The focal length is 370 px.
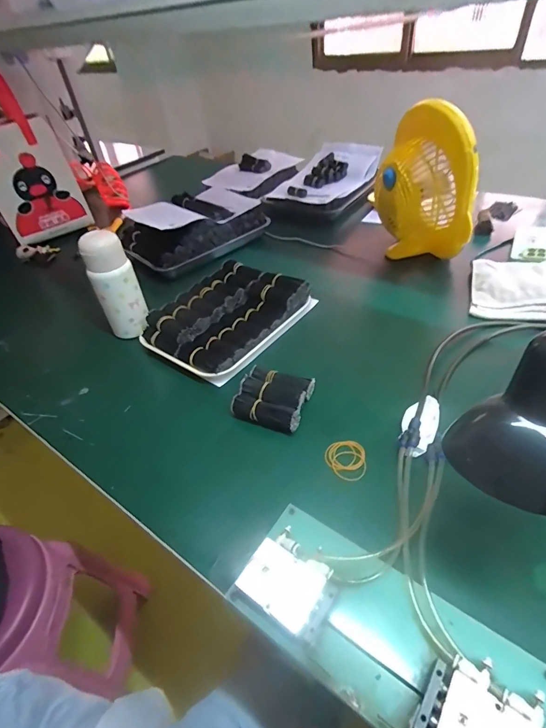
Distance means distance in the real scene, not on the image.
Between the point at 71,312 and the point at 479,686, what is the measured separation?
1319 millimetres

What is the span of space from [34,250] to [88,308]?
223 mm

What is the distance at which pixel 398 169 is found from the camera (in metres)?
0.75

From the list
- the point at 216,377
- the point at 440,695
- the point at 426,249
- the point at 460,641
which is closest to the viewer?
the point at 440,695

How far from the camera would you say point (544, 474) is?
11.13 inches

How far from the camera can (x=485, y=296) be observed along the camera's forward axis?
71.7cm

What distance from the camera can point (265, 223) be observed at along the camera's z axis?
102.5cm

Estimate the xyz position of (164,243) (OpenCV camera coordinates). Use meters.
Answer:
(-0.262, -0.291, 0.913)

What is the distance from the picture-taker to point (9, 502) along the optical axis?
152.6cm

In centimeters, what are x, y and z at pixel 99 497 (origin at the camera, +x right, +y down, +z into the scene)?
(-74.5, 57.6, 159.4)

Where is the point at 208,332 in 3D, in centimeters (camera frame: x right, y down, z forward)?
(-12.1, -5.9, 70.1)

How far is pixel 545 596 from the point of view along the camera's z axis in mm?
360

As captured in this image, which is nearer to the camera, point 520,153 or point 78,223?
point 78,223

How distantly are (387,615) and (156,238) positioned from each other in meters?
0.89

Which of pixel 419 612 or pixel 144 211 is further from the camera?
pixel 144 211

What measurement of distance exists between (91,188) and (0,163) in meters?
0.53

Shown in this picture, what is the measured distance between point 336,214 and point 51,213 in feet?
2.69

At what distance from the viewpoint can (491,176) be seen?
196.0 centimetres

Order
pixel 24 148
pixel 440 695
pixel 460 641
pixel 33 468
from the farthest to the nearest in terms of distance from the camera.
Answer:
pixel 33 468
pixel 24 148
pixel 460 641
pixel 440 695

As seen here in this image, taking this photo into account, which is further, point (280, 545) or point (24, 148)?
point (24, 148)

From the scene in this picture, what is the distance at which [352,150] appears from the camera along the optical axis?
3.717ft

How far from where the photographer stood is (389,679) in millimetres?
310

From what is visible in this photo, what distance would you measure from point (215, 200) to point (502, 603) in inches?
45.63
